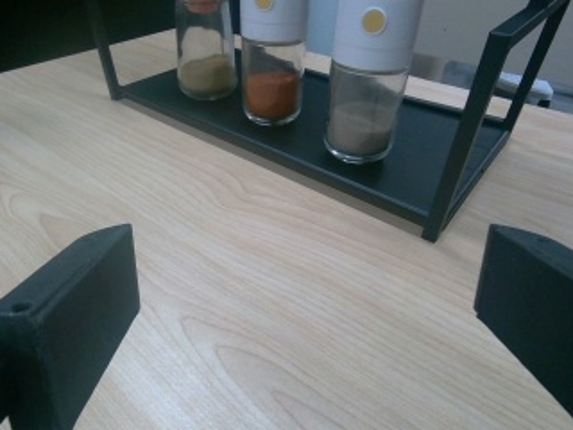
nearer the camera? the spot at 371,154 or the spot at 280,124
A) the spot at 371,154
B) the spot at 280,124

A

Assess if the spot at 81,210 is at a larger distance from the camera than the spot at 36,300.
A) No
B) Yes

B

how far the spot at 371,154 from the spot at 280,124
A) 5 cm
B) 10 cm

B

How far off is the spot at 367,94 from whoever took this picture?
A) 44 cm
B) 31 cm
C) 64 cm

B

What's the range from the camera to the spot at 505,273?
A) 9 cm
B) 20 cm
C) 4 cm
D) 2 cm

A

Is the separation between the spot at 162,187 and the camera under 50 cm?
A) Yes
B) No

A

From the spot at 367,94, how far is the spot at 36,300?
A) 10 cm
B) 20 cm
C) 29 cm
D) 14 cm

C

